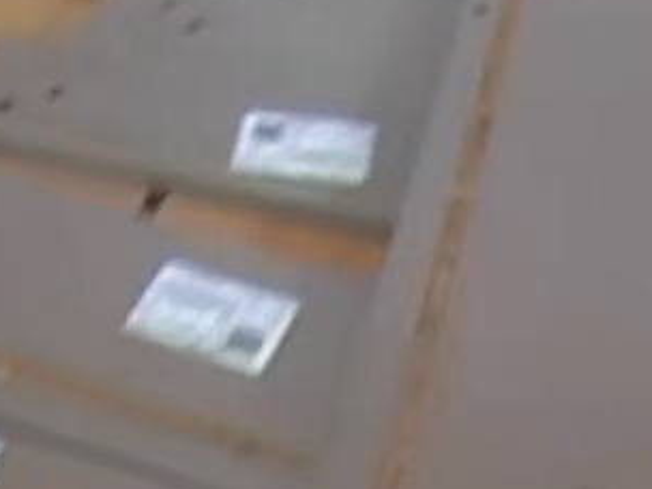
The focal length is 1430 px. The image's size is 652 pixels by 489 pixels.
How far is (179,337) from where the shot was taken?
56.0cm

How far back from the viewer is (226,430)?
1.725 feet

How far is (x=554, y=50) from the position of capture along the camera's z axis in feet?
2.286

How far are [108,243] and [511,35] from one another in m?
0.223

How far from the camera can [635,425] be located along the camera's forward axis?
54.1 centimetres

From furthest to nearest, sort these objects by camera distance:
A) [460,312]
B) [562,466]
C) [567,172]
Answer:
[567,172], [460,312], [562,466]

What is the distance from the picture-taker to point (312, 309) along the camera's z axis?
22.75 inches

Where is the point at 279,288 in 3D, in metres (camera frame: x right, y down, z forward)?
(-0.019, 0.018, 0.586)

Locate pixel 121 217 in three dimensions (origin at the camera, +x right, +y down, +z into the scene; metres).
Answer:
(-0.089, -0.012, 0.617)

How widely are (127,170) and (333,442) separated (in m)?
0.179

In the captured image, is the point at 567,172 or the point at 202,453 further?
the point at 567,172

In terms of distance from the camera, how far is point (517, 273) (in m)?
0.590

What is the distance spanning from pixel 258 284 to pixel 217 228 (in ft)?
0.149

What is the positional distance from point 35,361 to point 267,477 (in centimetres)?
9.9

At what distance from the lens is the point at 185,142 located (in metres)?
0.648

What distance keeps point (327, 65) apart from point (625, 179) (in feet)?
0.489

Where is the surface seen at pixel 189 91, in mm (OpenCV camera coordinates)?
(-65, -73, 676)

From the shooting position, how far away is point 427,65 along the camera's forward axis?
697 mm

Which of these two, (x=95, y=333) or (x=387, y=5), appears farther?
(x=387, y=5)

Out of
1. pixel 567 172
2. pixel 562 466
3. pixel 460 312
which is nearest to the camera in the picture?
pixel 562 466

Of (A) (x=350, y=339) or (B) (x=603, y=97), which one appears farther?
(B) (x=603, y=97)

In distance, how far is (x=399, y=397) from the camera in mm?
539

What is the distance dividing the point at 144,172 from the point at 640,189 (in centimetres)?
22.1
